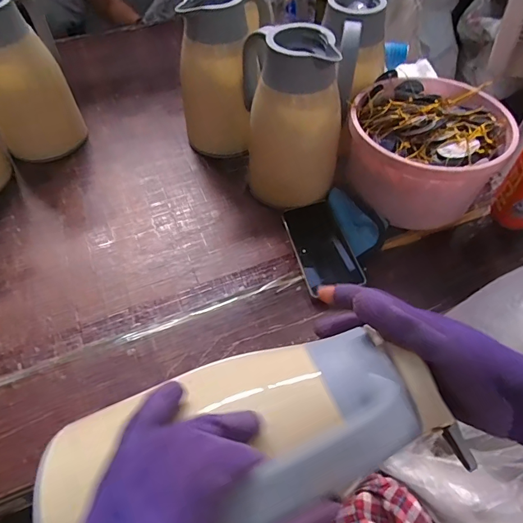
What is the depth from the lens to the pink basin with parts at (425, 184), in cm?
61.5
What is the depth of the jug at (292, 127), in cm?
60.4
